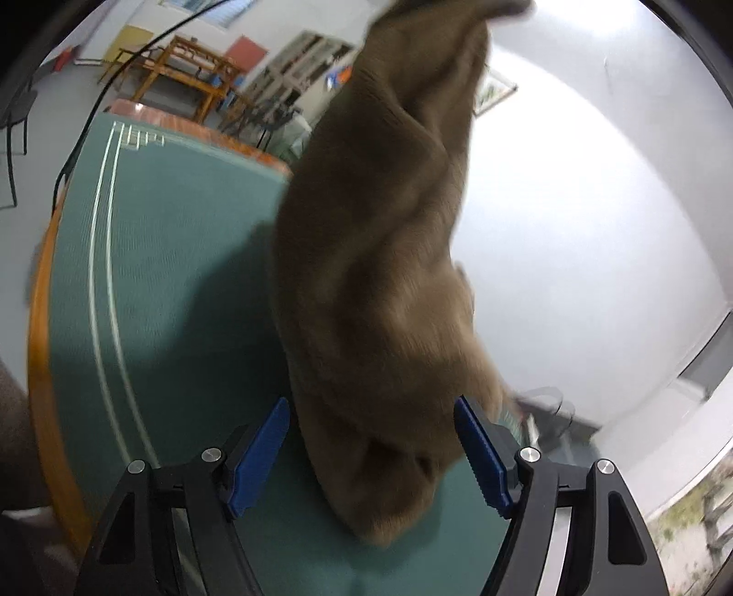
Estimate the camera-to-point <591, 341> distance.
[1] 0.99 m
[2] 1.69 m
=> 2
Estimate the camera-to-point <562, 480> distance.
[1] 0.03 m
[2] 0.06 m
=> 2
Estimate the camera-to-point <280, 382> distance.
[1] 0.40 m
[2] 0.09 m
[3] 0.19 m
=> 3
